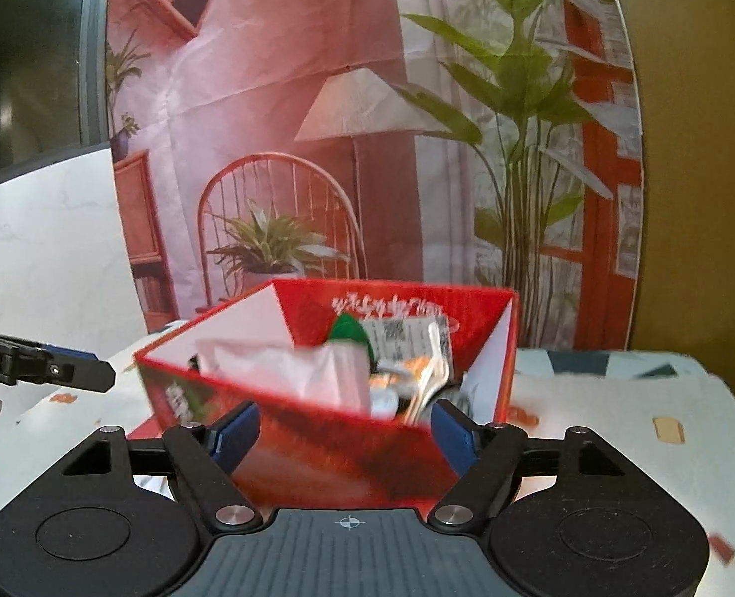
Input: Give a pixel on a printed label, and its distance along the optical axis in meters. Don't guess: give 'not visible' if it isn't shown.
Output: 405,339, 0.414 m
